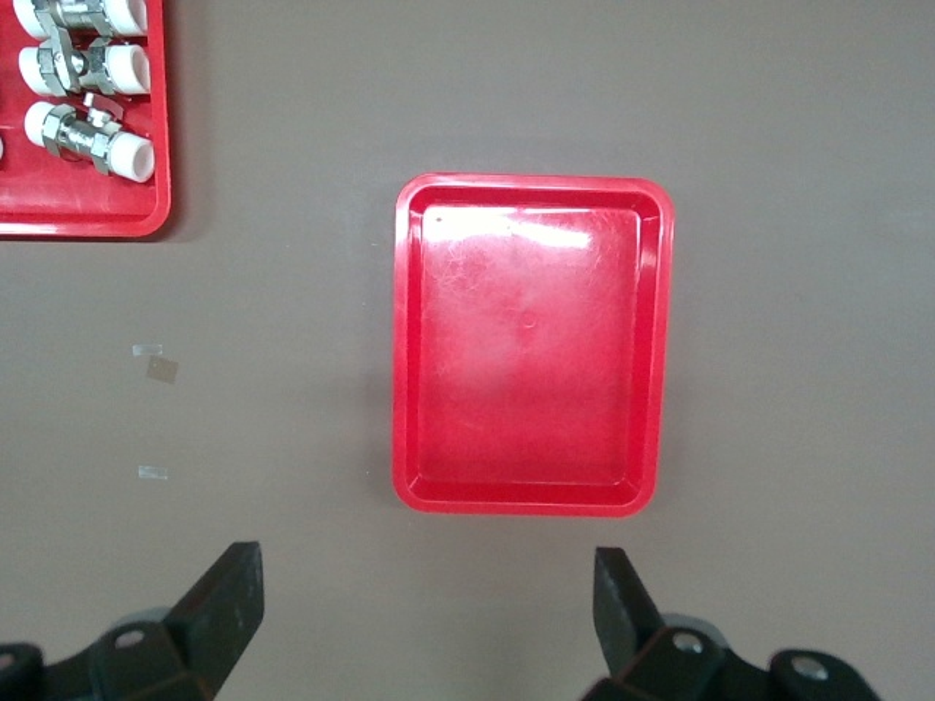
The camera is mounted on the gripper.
The plain red tray at (533, 343) width (millimeters)?

267

